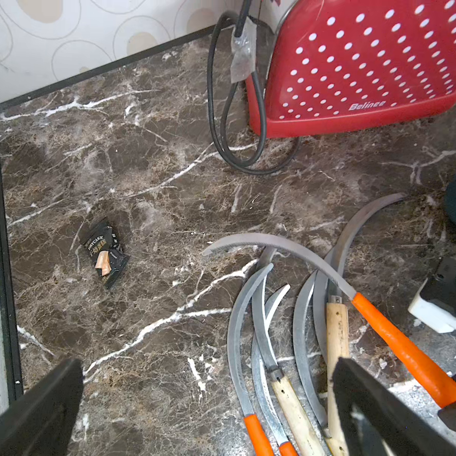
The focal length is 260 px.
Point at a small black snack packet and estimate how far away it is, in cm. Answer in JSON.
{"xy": [103, 247], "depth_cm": 34.4}
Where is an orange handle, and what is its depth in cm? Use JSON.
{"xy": [258, 434], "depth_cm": 29.0}
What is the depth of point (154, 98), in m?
0.41
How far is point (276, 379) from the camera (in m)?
0.29
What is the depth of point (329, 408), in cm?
27.7
